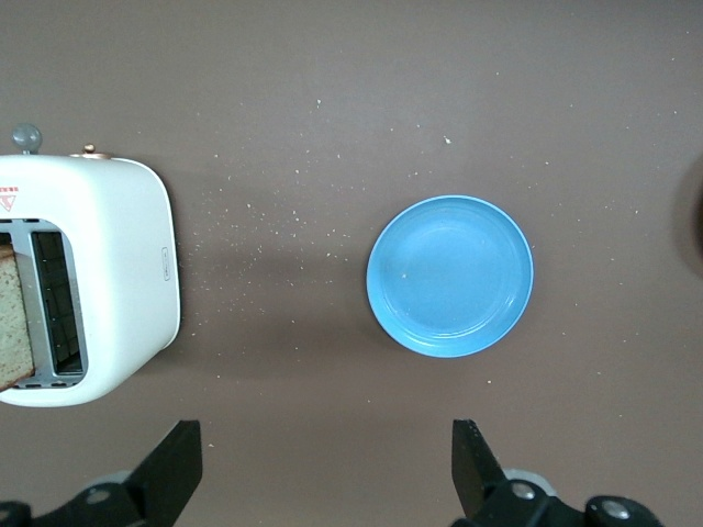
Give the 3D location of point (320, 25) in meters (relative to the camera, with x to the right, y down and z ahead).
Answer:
(-0.039, -0.267, 0.466)

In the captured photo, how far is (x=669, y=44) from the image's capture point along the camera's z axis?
0.478m

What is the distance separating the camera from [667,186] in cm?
51.0

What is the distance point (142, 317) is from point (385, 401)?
0.314m

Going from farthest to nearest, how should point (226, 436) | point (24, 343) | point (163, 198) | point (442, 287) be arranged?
point (226, 436), point (442, 287), point (163, 198), point (24, 343)

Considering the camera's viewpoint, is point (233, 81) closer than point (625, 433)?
Yes

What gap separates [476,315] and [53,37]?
0.576 m

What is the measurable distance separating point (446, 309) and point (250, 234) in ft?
0.839

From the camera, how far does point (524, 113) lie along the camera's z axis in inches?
19.29

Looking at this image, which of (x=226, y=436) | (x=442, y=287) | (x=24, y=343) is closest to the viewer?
(x=24, y=343)

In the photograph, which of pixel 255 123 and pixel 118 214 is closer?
pixel 118 214

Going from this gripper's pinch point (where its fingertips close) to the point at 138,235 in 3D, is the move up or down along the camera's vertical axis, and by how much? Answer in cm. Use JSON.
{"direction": "up", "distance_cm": 9.4}

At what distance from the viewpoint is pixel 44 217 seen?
0.342m

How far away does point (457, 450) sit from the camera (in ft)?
0.459

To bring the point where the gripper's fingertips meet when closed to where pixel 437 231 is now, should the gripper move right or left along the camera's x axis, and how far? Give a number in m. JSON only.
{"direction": "right", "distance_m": 0.108}

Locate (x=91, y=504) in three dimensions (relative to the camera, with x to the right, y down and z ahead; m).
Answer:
(-0.062, 0.056, 0.099)

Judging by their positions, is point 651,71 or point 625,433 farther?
point 625,433

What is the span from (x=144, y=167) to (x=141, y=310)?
0.167 meters

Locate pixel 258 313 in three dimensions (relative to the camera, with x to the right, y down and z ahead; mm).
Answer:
(-121, 57, 531)

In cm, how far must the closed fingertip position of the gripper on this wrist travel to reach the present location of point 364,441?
44.2

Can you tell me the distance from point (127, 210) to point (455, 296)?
37.1cm

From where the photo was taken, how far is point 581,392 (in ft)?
1.849

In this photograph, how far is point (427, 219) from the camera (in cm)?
50.2

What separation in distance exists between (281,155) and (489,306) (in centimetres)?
31.0

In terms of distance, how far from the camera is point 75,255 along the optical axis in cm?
34.9

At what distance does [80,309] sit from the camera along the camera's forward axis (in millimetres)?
358

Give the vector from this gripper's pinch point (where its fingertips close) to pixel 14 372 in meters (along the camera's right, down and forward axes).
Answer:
(-0.272, 0.025, 0.185)
